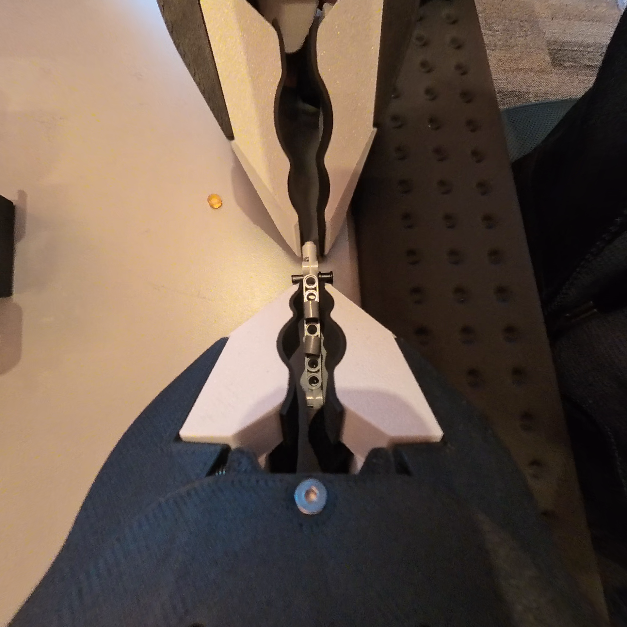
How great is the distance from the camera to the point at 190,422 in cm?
6.6

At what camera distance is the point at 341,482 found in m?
0.05

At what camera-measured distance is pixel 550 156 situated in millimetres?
160

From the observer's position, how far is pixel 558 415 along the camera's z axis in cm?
13.1

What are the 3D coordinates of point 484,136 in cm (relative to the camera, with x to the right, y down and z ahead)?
(10.5, -10.9, 16.1)

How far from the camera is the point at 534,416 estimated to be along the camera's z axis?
0.13m

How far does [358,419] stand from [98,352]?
0.14 meters

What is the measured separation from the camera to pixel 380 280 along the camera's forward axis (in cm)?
14.3

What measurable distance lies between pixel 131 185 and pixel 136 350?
10.0 cm

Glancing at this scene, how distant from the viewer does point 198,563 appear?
4.1 centimetres

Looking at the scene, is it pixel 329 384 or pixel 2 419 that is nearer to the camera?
pixel 329 384

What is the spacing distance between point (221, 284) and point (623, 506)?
0.23 m

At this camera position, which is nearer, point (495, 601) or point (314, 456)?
point (495, 601)

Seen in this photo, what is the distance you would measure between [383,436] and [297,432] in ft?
0.28

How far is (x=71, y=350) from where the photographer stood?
138 millimetres

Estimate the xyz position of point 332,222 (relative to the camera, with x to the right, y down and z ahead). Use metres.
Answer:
(0.010, -0.047, 0.137)

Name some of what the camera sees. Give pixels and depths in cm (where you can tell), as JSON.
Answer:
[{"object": "black cross pin", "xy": [327, 277]}, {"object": "small orange round stud", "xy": [215, 201], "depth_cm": 15.8}, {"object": "cream table", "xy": [102, 136], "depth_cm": 16.3}, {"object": "black studded baseplate", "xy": [441, 237], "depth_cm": 14.6}, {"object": "grey holed beam assembly", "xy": [312, 334], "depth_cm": 12.4}]
